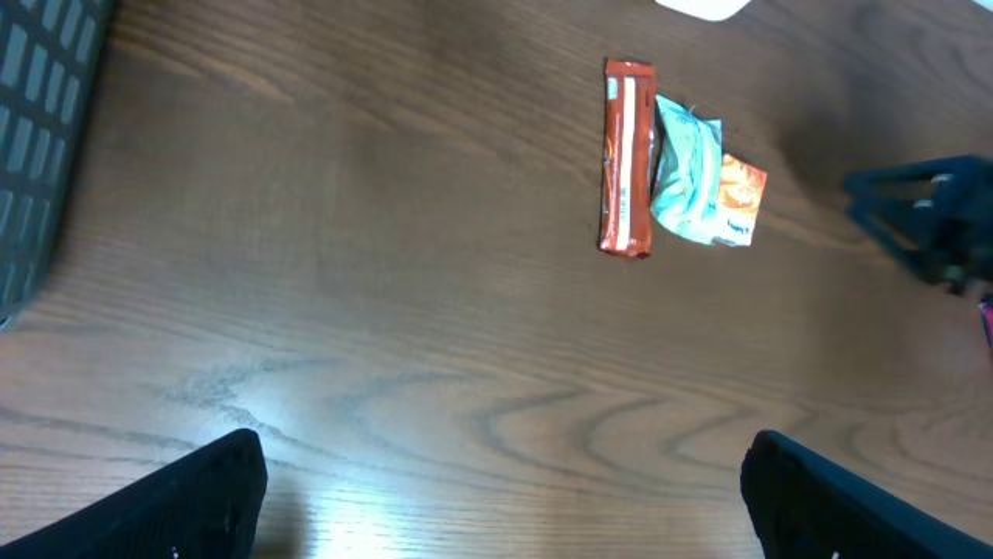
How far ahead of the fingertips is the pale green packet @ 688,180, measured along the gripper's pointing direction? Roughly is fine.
Approx. 371 millimetres.
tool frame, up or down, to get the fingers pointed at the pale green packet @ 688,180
Move the gripper down.
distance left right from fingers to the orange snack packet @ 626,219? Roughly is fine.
Looks like 111 millimetres to the right.
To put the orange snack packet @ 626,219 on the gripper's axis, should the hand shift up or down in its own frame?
You'd move down.
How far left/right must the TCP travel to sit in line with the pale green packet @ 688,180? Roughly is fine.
From here, 167 millimetres to the right.
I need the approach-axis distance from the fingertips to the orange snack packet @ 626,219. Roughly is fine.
Approx. 354 millimetres.
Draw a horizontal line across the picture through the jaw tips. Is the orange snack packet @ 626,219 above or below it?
In the picture, the orange snack packet @ 626,219 is above the jaw tips.
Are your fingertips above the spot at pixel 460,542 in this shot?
Yes.
